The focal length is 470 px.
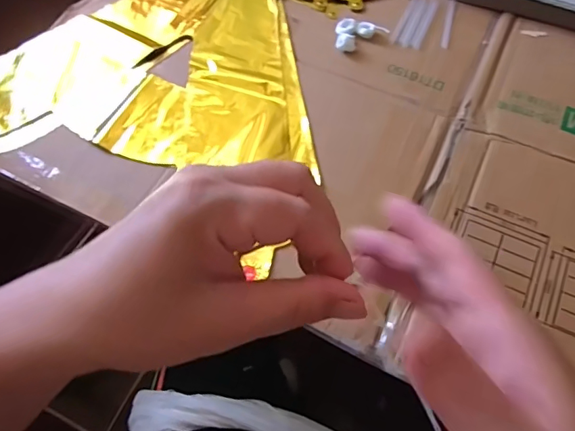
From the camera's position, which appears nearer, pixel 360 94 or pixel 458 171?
pixel 458 171

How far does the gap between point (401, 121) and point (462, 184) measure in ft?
0.30

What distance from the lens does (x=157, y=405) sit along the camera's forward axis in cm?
55.1

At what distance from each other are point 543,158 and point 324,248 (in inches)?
13.57

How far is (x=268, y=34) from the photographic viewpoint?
0.53 m

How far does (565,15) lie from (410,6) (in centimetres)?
17.8

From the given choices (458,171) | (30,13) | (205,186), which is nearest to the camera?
(205,186)

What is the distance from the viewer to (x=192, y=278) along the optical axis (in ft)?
0.56

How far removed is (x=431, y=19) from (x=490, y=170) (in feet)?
0.69

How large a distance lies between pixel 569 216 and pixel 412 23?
0.907ft

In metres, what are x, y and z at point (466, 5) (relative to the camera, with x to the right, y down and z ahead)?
(0.217, -0.255, 0.528)

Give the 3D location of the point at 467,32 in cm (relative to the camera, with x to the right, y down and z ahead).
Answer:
(20.9, -21.3, 50.9)

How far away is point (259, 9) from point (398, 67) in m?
0.18

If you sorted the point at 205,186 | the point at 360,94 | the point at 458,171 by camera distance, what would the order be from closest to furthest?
the point at 205,186, the point at 458,171, the point at 360,94

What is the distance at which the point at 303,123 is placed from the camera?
0.47 meters

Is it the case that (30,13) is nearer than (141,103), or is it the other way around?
(141,103)

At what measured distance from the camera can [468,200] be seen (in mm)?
420

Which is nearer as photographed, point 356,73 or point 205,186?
point 205,186

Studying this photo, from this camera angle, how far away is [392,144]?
45.6 centimetres

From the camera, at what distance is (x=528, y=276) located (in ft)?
1.27

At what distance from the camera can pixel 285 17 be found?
1.770ft

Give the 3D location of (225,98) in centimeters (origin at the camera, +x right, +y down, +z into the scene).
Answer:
(-6.4, -12.5, 49.3)

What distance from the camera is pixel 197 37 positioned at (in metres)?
0.53
